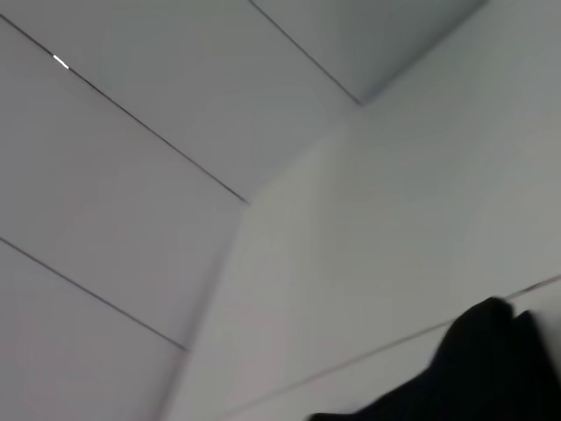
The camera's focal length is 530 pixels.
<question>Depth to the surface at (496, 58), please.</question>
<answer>Roughly 712mm.</answer>
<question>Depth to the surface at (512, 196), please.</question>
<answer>Roughly 513mm.</answer>
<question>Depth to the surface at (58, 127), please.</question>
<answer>Roughly 1039mm.</answer>
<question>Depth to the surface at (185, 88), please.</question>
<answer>Roughly 1068mm.</answer>
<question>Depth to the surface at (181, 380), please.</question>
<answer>Roughly 972mm.</answer>
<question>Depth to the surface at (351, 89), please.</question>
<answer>Roughly 1019mm.</answer>
